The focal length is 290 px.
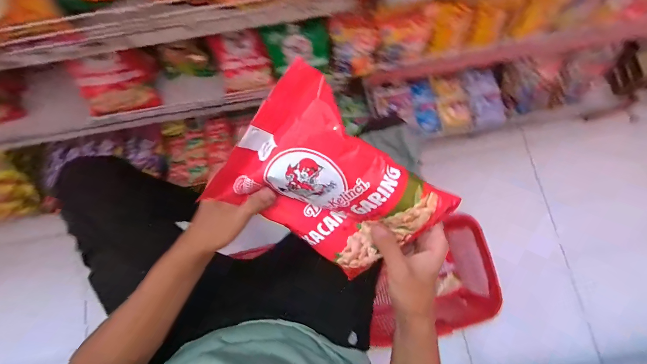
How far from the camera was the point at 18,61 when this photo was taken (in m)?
0.445

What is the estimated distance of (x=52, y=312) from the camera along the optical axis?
139.3 cm

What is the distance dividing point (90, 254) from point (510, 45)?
95.2cm

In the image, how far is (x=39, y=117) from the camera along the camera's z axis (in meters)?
0.710

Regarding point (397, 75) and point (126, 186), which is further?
point (397, 75)

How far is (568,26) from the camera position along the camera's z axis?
679mm

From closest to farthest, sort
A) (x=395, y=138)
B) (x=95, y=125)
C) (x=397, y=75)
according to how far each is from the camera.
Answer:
(x=395, y=138) → (x=95, y=125) → (x=397, y=75)

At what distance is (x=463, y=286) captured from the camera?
88.3 cm

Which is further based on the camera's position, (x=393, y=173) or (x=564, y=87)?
(x=564, y=87)

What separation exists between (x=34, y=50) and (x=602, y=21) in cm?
110.9

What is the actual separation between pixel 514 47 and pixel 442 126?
10.07 inches

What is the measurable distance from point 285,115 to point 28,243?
161.2 cm

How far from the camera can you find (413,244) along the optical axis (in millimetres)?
335

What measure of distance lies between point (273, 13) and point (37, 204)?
92.5cm

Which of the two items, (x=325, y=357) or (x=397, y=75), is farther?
(x=397, y=75)

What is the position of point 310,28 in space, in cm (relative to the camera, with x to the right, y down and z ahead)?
(-2.4, -28.7, 55.0)

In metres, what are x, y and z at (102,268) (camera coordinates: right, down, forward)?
(-0.363, 0.142, 0.482)

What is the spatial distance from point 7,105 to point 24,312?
1.216 m

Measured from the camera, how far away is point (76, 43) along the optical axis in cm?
41.9

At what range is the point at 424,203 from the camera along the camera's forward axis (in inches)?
10.83

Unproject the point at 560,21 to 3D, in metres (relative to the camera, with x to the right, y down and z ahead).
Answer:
(0.534, -0.361, 0.663)

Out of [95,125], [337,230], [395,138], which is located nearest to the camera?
[337,230]

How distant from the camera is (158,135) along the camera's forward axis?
88.4cm
